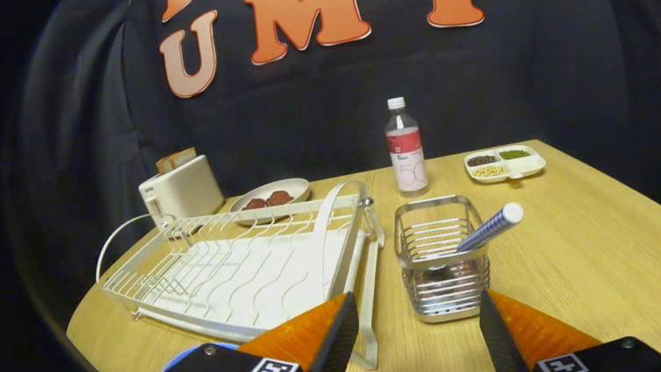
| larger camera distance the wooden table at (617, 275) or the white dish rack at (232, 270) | white dish rack |
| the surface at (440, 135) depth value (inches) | 28 |
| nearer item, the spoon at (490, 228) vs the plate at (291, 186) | spoon |
